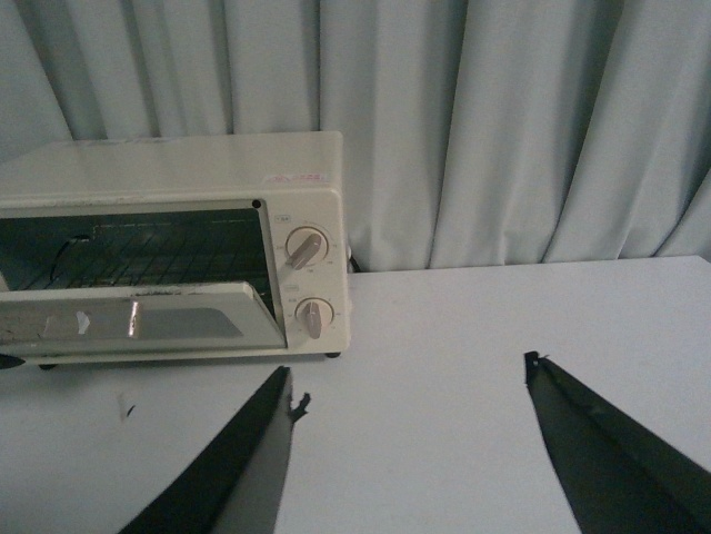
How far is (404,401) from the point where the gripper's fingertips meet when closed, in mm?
351

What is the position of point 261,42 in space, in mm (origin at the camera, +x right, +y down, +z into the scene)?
(-101, -245, 470)

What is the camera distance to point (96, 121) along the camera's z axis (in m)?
0.523

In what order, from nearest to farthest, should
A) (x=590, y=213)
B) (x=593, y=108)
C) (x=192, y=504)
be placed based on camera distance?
(x=192, y=504) → (x=593, y=108) → (x=590, y=213)

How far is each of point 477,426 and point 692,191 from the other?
1.480ft

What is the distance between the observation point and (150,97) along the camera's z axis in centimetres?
51.0

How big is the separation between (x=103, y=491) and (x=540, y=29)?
1.957ft

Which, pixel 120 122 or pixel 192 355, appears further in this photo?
pixel 120 122

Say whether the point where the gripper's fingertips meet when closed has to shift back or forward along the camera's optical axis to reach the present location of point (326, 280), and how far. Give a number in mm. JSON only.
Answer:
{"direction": "forward", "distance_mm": 308}

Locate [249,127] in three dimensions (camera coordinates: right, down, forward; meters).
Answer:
(-0.126, -0.172, 0.523)

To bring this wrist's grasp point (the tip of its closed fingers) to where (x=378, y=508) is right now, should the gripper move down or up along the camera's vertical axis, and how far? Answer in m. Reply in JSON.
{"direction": "down", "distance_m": 0.161}

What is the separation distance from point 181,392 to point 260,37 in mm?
380

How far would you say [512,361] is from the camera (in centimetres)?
47.8

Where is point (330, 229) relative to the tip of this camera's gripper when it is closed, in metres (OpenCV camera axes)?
(-0.030, -0.059, 0.282)

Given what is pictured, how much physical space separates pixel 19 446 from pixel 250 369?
213mm

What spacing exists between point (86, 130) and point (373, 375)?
0.448 metres

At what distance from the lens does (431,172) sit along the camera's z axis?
55.6 centimetres

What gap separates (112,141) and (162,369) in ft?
0.892

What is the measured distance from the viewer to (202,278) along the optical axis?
0.500m

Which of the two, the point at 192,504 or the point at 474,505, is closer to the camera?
the point at 192,504

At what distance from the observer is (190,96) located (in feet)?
1.638

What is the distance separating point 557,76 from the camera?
1.614ft

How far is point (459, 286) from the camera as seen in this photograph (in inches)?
23.84

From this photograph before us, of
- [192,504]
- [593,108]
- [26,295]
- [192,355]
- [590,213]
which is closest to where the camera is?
[192,504]

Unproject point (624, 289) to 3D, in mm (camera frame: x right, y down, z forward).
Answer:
(360, 23, 587)

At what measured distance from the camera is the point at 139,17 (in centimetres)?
45.4

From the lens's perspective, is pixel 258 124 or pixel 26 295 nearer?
pixel 26 295
